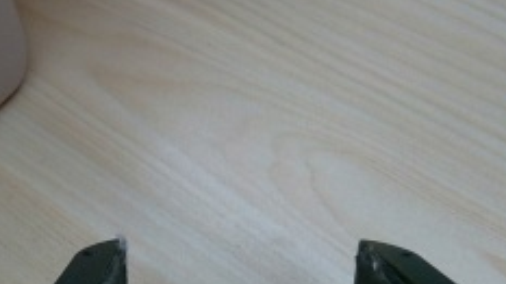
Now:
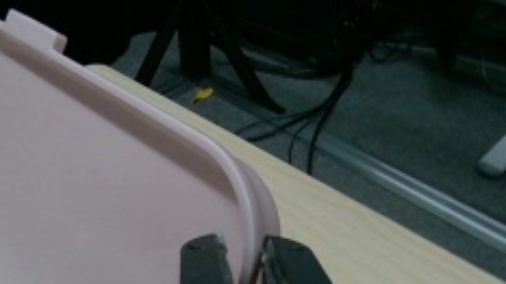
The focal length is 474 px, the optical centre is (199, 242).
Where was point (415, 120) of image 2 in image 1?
out of view
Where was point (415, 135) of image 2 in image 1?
out of view
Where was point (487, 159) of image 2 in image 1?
out of view
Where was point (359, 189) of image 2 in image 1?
out of view
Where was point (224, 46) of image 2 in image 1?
out of view
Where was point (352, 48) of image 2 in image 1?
out of view
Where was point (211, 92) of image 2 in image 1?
out of view
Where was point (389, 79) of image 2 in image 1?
out of view
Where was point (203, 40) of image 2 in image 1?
out of view
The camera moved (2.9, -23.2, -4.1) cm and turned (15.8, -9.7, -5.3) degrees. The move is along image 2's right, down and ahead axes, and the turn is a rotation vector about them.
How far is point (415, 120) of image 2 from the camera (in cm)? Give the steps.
Match in image 1: out of view, so can't triangulate
Depth by eye ≈ 149.2 cm
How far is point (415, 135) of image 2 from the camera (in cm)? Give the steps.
Match in image 1: out of view, so can't triangulate
Depth by eye ≈ 144.2 cm
